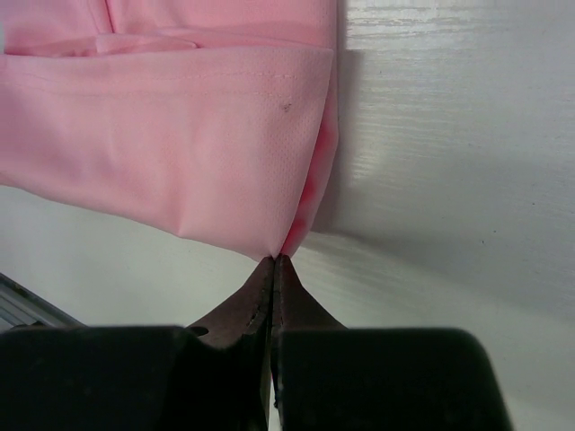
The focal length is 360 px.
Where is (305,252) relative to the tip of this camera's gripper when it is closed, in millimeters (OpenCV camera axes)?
(14, -2, 30)

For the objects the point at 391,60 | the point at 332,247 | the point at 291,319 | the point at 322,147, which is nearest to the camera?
the point at 291,319

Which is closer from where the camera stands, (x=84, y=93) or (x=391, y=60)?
(x=391, y=60)

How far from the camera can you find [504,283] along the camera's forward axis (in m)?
0.132

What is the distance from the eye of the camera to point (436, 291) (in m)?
0.148

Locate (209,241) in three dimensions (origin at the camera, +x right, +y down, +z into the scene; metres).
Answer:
(-0.039, 0.012, 0.174)

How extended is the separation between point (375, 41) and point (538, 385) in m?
0.148

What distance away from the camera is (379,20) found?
0.119m

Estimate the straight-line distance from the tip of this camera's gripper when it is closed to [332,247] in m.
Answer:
0.033

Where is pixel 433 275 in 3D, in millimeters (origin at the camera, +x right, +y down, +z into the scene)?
(60, 24, 146)

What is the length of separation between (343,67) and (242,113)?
0.043 metres

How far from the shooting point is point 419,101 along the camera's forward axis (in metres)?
0.122

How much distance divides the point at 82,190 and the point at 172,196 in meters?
0.069

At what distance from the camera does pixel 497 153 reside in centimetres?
11.6

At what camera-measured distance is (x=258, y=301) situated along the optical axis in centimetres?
9.5

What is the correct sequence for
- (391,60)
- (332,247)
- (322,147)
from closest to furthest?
(391,60) < (322,147) < (332,247)

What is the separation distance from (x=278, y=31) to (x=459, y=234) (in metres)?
0.103

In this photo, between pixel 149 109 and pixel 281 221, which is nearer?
pixel 281 221

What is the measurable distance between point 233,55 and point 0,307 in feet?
1.652

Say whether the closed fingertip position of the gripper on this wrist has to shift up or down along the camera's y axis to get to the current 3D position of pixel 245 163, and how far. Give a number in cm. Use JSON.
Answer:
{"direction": "up", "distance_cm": 4.2}

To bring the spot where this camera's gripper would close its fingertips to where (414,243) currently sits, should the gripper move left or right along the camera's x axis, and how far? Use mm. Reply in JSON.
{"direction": "right", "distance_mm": 56}

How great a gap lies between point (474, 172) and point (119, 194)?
174 mm

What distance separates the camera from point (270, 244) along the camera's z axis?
0.151 m

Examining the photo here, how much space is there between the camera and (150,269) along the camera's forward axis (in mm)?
269

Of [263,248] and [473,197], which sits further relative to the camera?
[263,248]

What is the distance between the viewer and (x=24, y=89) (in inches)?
8.25

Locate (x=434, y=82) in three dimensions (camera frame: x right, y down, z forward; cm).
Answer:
(4.8, -4.5, 11.7)
